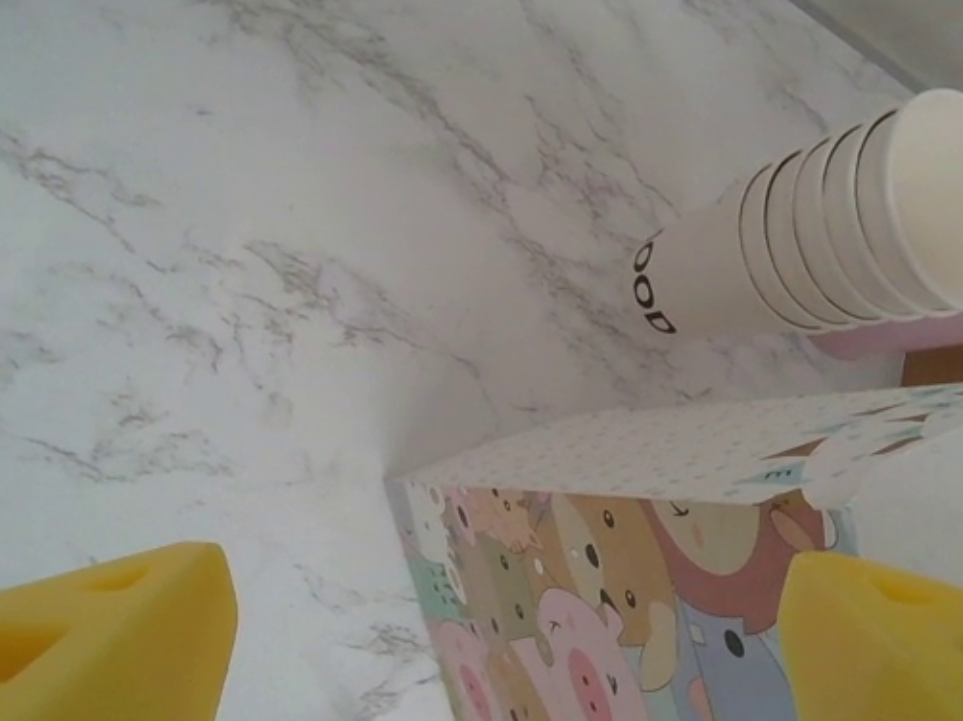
Query: How far forward must the end effector still travel before its fingertips draw level with the white paper cup located at (946, 198)? (Unit: cm) Round it. Answer in JSON.
Result: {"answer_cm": 23}
Query: Which way should I jog the tool to line it up with the white paper cup located at (946, 198), left or right? Answer in JSON.
Result: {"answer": "right"}
